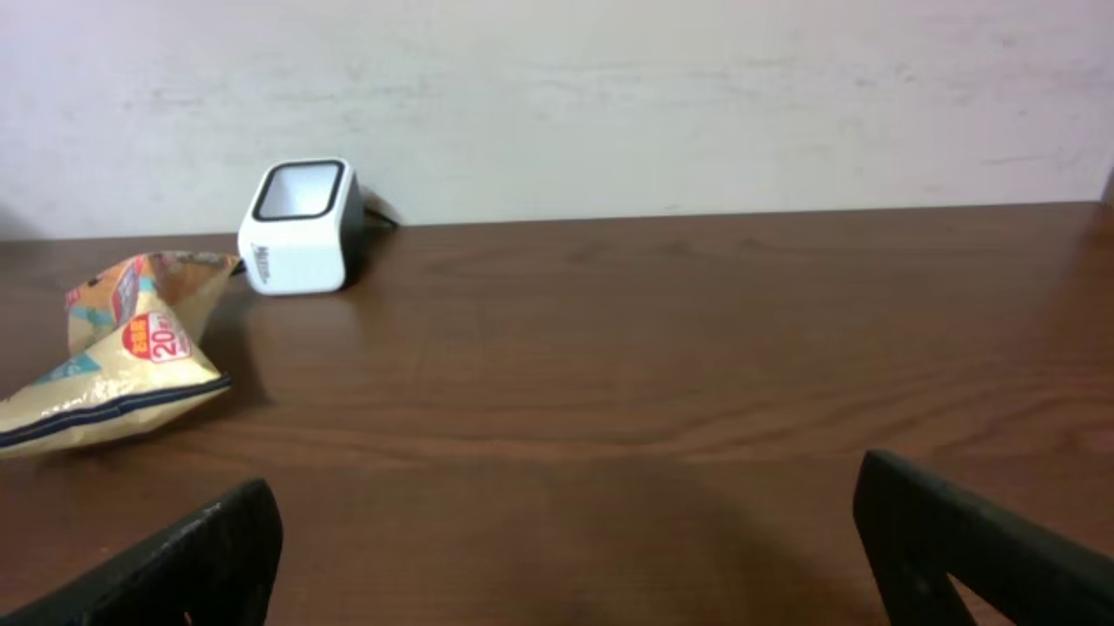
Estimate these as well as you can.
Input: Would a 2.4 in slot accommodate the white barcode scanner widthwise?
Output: no
